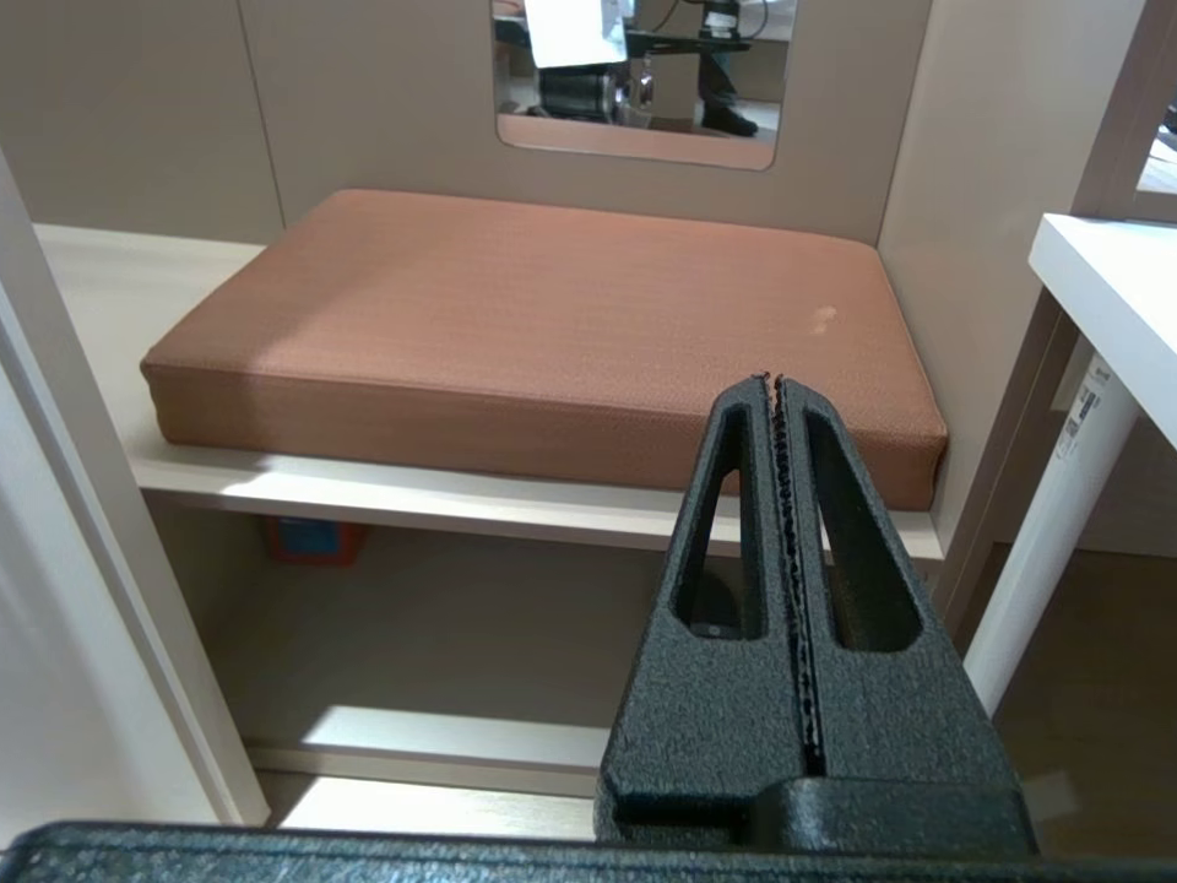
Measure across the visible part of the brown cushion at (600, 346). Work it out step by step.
Physical span ≈ 66.4 cm
Endpoints: (193, 310), (925, 376)
Span in the image = √((925 − 193)² + (376 − 310)²) = 735 px
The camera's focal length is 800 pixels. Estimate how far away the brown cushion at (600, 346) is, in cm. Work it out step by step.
Distance from the camera = focal length × physical span / span in the image = 800 × 66.4 / 735 = 72.3 cm
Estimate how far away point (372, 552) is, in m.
1.063
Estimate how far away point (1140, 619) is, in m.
1.180
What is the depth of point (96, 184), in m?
1.014
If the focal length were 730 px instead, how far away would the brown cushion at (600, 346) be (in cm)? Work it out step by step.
Distance from the camera = focal length × physical span / span in the image = 730 × 66.4 / 735 = 65.9 cm
